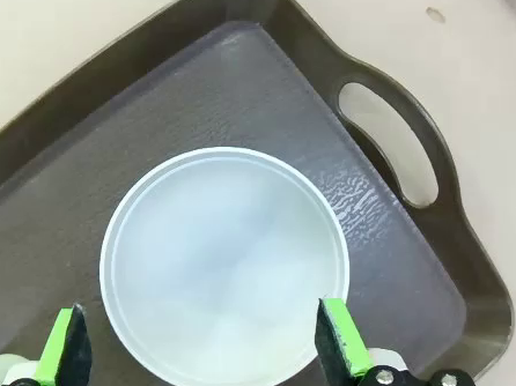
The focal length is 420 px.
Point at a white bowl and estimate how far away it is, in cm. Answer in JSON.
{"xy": [225, 247], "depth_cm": 22.7}
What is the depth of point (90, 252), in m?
0.241
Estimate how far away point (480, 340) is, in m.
0.214
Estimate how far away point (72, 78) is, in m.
0.233
